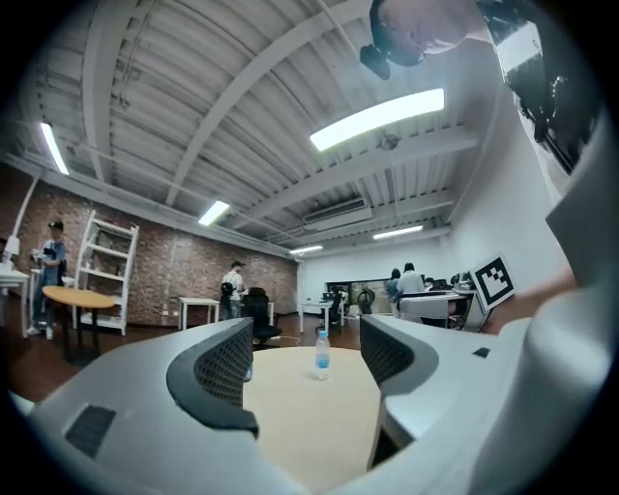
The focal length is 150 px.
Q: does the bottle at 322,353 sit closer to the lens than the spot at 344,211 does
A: yep
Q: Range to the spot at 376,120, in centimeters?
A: Estimated at 90.8 centimeters.
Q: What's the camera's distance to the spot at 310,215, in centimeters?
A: Close to 345.9 centimeters.
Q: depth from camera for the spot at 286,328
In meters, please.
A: Around 3.889 meters.
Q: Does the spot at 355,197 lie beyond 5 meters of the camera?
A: nope
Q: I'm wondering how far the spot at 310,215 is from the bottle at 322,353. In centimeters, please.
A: The distance is about 314.7 centimeters.
